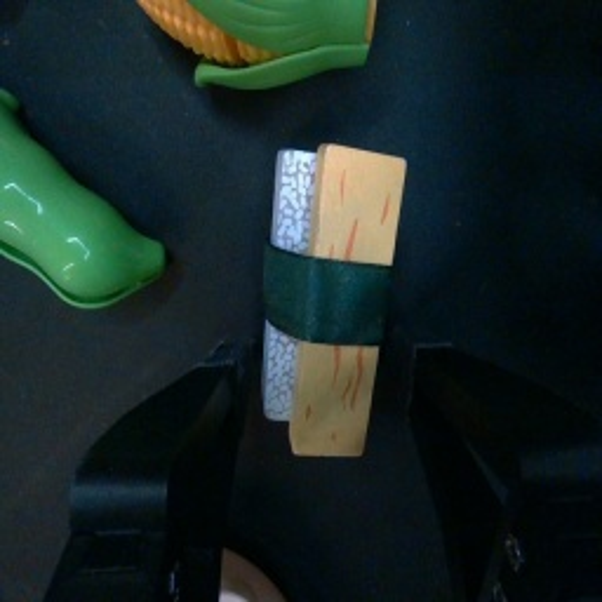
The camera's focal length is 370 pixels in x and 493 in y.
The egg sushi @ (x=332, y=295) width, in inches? 1.6
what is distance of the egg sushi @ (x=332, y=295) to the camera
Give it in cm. 11.7
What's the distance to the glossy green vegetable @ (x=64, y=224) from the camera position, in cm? 11.9
